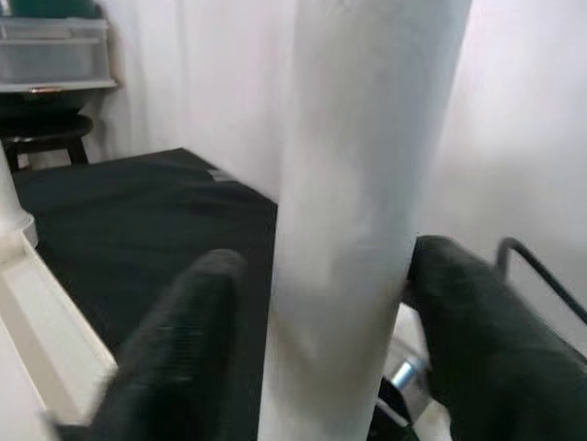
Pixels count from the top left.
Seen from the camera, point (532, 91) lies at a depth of 43 centimeters.
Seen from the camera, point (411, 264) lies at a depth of 9 centimeters.
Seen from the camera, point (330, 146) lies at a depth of 7 centimeters.
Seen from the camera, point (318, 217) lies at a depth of 8 centimeters.
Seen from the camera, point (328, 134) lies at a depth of 7 centimeters.
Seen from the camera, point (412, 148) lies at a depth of 7 centimeters.
